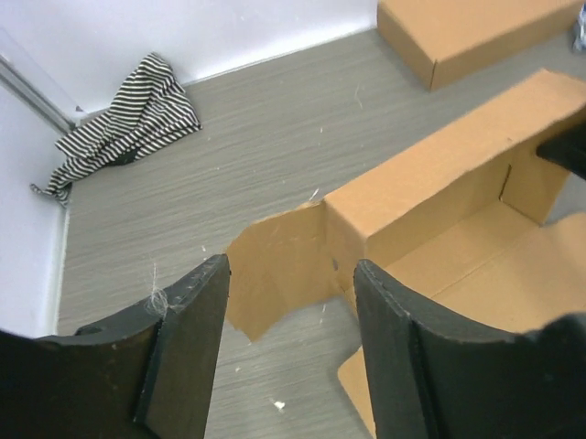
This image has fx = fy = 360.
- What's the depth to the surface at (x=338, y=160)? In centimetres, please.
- 56.7 centimetres, roughly.
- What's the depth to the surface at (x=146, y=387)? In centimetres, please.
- 7.0 centimetres, roughly.
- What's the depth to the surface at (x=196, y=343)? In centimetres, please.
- 10.3 centimetres, roughly.
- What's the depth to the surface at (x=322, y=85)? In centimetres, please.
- 64.4 centimetres, roughly.
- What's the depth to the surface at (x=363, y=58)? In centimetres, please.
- 65.4 centimetres, roughly.
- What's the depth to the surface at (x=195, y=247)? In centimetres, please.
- 54.8 centimetres, roughly.
